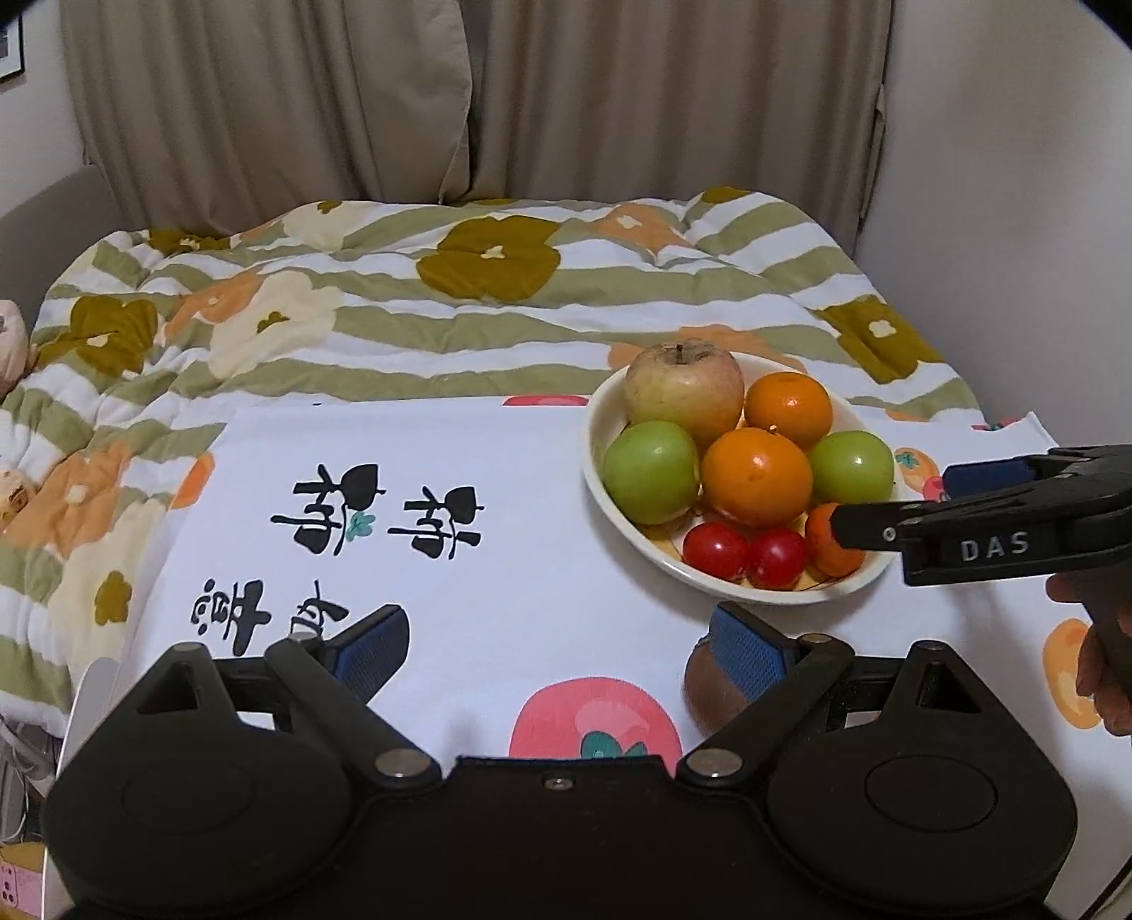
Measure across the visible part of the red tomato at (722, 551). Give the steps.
Physical size ≈ 3.3 cm
Endpoints: (685, 535), (747, 562)
Size in the image = sqrt((747 - 685)^2 + (562 - 535)^2) = 68 px
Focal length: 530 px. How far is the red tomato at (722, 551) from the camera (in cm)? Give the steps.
Depth = focal length * physical size / size in the image = 530 * 3.3 / 68 = 25.7 cm
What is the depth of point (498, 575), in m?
0.268
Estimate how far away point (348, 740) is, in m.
0.065
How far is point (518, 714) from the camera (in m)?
0.220
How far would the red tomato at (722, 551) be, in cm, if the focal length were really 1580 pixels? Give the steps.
Depth = focal length * physical size / size in the image = 1580 * 3.3 / 68 = 76.7 cm
